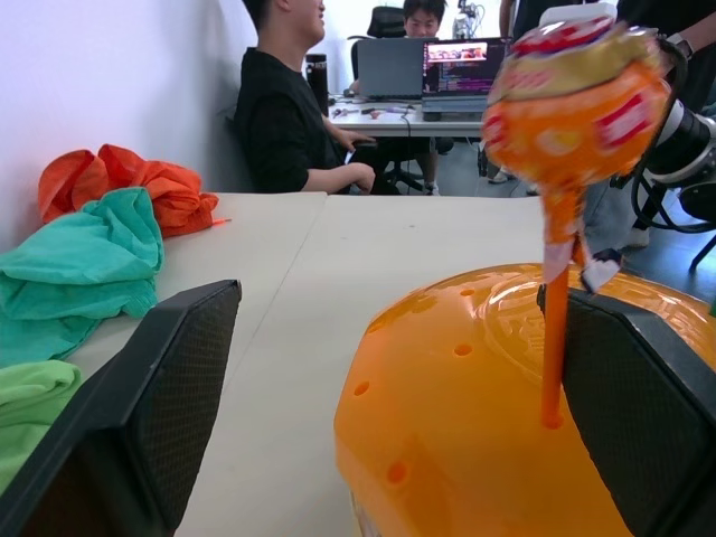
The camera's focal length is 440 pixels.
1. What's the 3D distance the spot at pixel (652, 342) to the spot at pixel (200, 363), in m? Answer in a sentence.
I get 0.074 m.
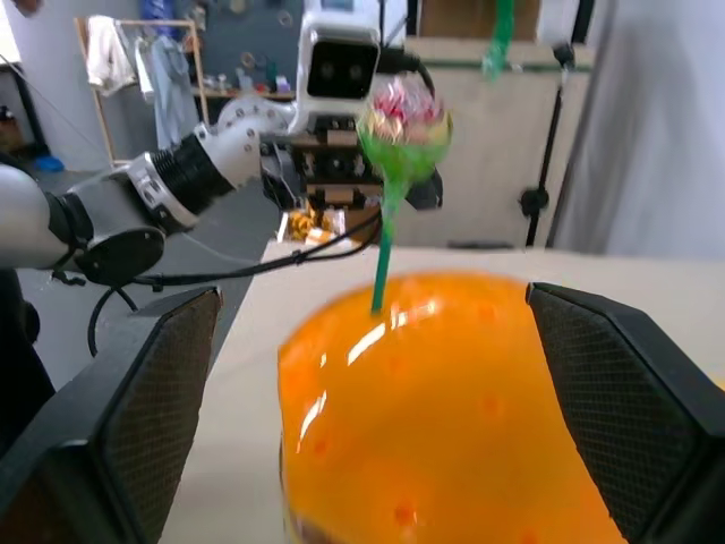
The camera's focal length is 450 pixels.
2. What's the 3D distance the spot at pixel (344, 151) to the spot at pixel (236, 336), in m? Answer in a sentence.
I get 0.276 m.
